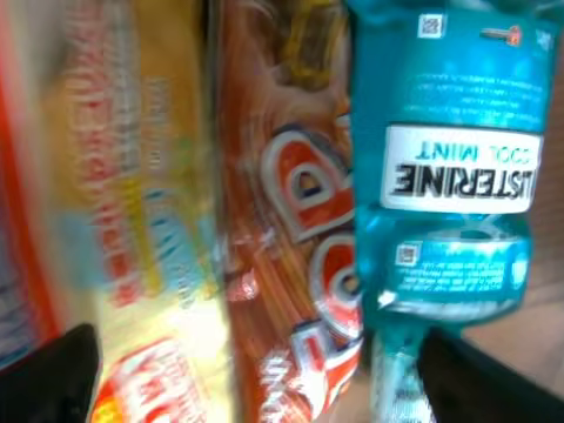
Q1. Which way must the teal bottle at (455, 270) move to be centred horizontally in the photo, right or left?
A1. left

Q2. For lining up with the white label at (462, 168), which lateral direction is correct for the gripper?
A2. right

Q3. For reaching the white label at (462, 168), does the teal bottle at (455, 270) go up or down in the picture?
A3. up

